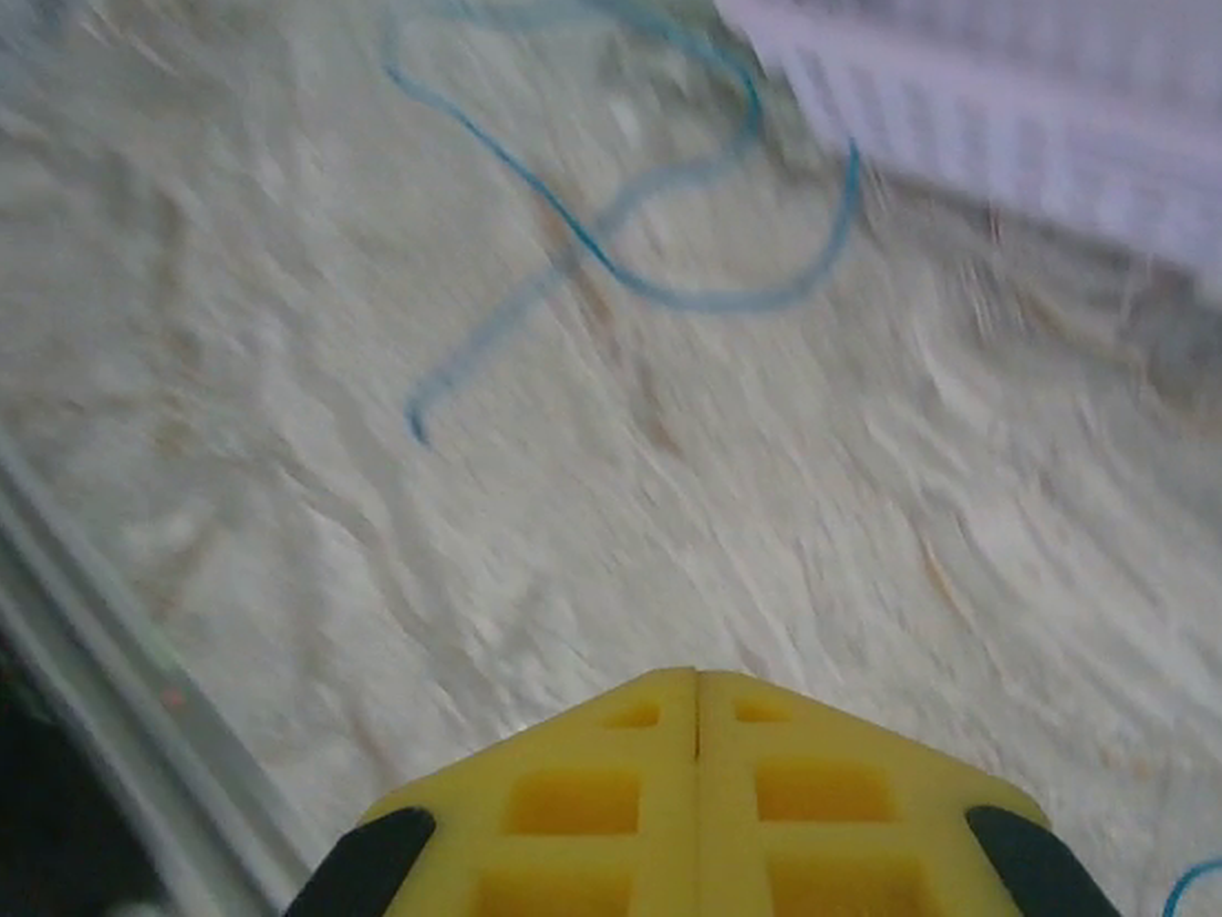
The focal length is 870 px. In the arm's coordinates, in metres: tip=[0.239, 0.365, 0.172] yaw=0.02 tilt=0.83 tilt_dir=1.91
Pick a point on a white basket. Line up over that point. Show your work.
White basket: pixel (1125, 47)
Spot straight below the gripper: (884, 696)
Error right in the image ≈ 0.089 m
Error up in the image ≈ 0.180 m
Image right, in the arm's axes = (cos(yaw), sin(yaw)) = (cos(0.02), sin(0.02)) = (1.000, 0.020)
Image up, in the arm's axes = (-sin(yaw), cos(yaw)) = (-0.020, 1.000)
Move = error right · image right + error up · image up = 0.089 · (1.000, 0.020) + 0.180 · (-0.020, 1.000) = (0.085, 0.182) m
New position = tip + move = (0.239, 0.365) + (0.085, 0.182) = (0.324, 0.547) m
Length of the move = √(0.085² + 0.182²) = 0.201 m
Already lined up (within 0.02 m)? 0.201 ≥ 0.02, so no
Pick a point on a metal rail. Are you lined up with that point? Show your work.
Metal rail: pixel (231, 856)
Spot straight below the gripper: (884, 696)
Error right in the image ≈ -0.216 m
Error up in the image ≈ -0.048 m
Image right, in the arm's axes = (cos(yaw), sin(yaw)) = (cos(0.02), sin(0.02)) = (1.000, 0.020)
Image up, in the arm's axes = (-sin(yaw), cos(yaw)) = (-0.020, 1.000)
Move = error right · image right + error up · image up = -0.216 · (1.000, 0.020) + (-0.048) · (-0.020, 1.000) = (-0.215, -0.052) m
New position = tip + move = (0.239, 0.365) + (-0.215, -0.052) = (0.024, 0.313) m
Length of the move = √((-0.215)² + (-0.052)²) = 0.221 m
Lined up (within 0.02 m)? 0.221 ≥ 0.02, so no
